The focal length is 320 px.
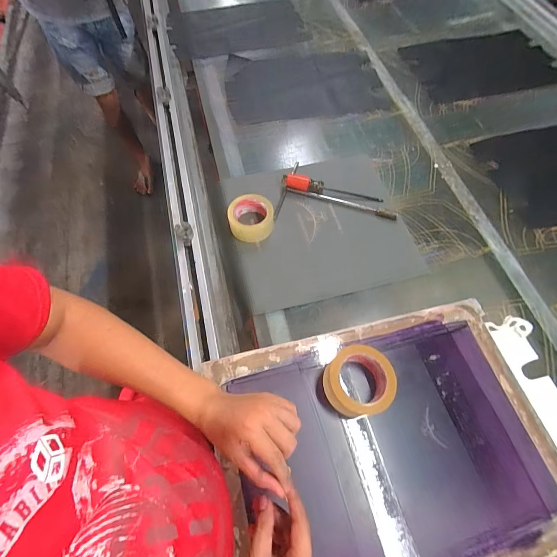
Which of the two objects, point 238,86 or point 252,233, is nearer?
point 252,233

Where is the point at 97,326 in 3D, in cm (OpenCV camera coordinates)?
(-21.9, 5.9, 38.8)

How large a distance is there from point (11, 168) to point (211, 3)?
133.9cm

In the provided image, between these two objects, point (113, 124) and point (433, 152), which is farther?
point (113, 124)

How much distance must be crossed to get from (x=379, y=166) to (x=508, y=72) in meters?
0.622

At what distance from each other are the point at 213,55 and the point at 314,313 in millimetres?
910

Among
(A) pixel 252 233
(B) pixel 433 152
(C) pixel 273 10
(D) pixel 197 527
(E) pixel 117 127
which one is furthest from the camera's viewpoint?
(E) pixel 117 127

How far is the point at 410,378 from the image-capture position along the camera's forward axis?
56.2cm

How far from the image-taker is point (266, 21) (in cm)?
118.6

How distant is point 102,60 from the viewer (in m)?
1.309

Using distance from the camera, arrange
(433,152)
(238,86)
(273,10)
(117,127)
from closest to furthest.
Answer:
(433,152) < (238,86) < (273,10) < (117,127)

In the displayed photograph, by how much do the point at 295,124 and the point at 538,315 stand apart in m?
0.750

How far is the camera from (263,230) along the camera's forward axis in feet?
2.399

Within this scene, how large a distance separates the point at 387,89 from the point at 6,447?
113.6cm

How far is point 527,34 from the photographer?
3.436 feet

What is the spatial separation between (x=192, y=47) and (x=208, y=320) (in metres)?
0.921

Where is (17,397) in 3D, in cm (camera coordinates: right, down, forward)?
(-17.7, 8.1, 21.7)

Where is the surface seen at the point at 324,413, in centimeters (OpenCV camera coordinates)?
(7.5, 22.0, 52.1)

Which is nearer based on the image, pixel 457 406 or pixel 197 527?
pixel 197 527

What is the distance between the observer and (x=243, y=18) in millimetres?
1190

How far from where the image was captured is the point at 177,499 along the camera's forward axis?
0.286 meters

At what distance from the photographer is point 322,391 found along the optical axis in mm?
538

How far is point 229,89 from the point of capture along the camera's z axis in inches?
38.51
